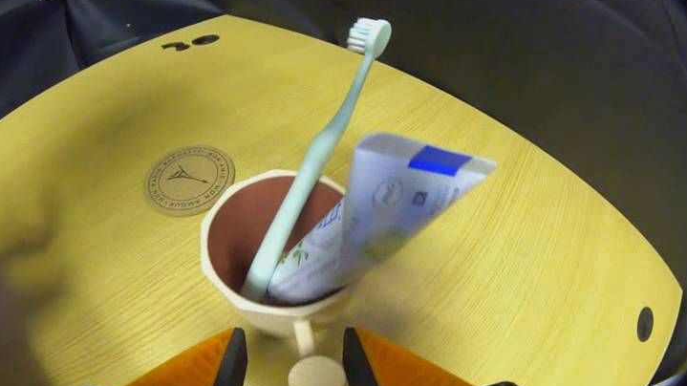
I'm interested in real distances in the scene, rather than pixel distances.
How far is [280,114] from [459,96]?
249 millimetres

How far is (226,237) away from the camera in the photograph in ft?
0.483

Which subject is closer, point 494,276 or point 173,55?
point 494,276

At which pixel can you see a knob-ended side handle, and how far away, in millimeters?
[315,378], 89 millimeters

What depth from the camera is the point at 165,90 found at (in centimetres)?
35.4

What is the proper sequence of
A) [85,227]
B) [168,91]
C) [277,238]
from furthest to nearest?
[168,91] > [85,227] > [277,238]

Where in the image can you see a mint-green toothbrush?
(316,156)

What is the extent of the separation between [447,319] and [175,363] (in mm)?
181

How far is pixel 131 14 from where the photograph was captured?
54.1cm

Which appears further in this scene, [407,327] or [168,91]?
[168,91]

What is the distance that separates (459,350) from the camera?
0.605ft

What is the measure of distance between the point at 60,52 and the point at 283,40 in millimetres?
741

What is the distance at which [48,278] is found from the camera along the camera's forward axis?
0.539 feet

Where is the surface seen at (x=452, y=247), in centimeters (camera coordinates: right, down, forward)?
(9.1, 5.0, 24.1)

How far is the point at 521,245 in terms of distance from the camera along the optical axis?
249 millimetres

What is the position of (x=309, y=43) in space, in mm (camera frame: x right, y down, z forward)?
(-48, -288, 466)

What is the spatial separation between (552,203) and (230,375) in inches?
13.56

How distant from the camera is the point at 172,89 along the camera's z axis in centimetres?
35.5

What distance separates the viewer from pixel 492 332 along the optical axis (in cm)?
19.4
